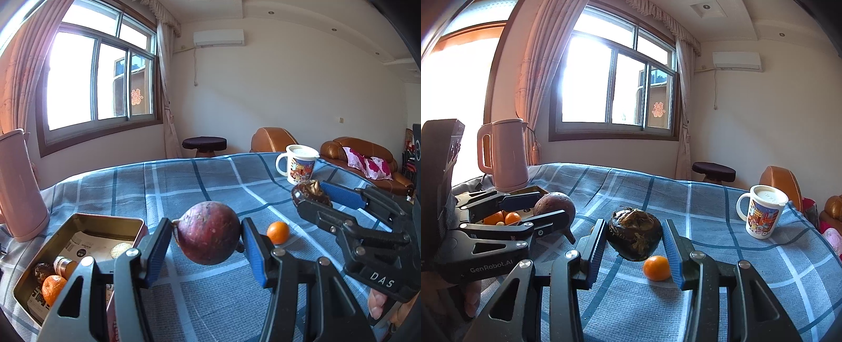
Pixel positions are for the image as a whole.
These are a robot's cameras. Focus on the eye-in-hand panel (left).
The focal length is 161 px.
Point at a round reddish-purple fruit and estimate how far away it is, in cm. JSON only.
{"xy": [207, 232], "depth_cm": 10.2}
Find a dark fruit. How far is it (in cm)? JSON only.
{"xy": [310, 194], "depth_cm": 11.9}
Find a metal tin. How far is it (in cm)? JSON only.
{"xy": [79, 223], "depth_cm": 21.1}
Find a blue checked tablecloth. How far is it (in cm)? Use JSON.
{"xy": [184, 184], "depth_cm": 37.1}
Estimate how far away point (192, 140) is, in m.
2.171
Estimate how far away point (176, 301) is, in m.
0.136
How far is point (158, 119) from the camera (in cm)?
216.4
